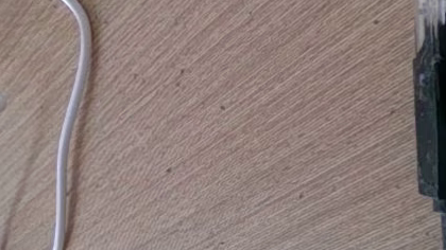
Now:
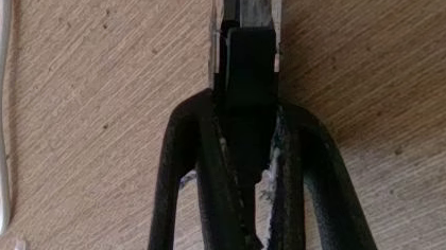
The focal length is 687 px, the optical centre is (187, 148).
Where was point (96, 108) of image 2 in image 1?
[161, 154]
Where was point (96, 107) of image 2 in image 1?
[161, 153]
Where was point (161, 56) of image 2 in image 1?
[228, 112]
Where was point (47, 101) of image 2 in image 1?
[113, 145]
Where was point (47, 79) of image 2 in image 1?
[116, 127]
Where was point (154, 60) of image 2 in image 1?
[221, 115]
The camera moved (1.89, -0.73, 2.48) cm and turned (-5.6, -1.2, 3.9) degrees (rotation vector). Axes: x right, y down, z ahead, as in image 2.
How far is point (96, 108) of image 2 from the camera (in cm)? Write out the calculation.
Same point in image 1: (161, 154)
Lens distortion: small
Corrected for the turn = (161, 154) rotated by (5.6, 1.2, -3.9) degrees = (174, 88)
Parallax in x = 174 - 96 = 78 px
Pixels from centre = 174 - 187 = -13 px
Depth = (focal length × move right - pixels from centre × move ahead) / parallax = (687 × 1.89 - (-13) × 2.48) / 78 = (1298.43 - (-32.24)) / 78 = 1330.67 / 78 = 17.1 cm
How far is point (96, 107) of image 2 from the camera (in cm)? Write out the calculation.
Same point in image 1: (161, 153)
Lens distortion: small
Corrected for the turn = (161, 153) rotated by (5.6, 1.2, -3.9) degrees = (173, 87)
Parallax in x = 173 - 96 = 77 px
Pixels from centre = 173 - 187 = -14 px
Depth = (focal length × move right - pixels from centre × move ahead) / parallax = (687 × 1.89 - (-14) × 2.48) / 77 = (1298.43 - (-34.72)) / 77 = 1333.15 / 77 = 17.3 cm
